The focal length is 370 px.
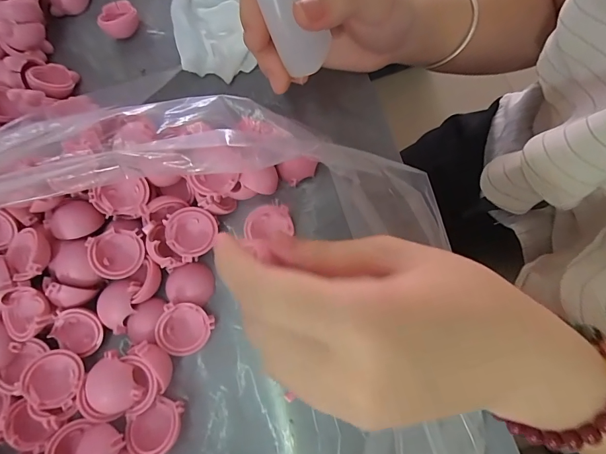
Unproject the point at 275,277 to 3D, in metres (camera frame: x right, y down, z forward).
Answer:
(-0.010, 0.018, 0.132)

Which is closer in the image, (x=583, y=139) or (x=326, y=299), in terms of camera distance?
(x=326, y=299)

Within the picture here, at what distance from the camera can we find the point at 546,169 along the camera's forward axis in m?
0.23

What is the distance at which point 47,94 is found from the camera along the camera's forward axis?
24.7cm

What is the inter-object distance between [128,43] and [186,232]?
0.17 metres

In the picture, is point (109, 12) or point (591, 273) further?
point (109, 12)

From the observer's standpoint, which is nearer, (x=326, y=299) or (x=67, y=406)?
(x=326, y=299)

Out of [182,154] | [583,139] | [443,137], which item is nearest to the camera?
[182,154]

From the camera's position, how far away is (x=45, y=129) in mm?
208

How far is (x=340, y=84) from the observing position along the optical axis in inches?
10.11

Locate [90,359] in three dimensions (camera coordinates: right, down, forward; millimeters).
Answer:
(-125, 78, 216)

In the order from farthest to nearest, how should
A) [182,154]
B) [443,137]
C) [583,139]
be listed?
1. [443,137]
2. [583,139]
3. [182,154]

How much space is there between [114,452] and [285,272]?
5.53 inches

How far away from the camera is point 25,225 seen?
216 mm

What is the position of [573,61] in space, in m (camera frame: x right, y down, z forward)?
(0.173, -0.106, 0.241)

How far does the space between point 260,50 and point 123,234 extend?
13.2 cm

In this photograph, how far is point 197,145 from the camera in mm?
197

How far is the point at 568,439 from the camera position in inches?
6.71

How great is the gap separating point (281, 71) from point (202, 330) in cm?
15.2

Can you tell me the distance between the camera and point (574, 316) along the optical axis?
0.22m

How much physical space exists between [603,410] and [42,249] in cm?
28.3

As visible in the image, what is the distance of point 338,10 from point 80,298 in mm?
209

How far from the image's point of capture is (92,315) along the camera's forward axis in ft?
0.71
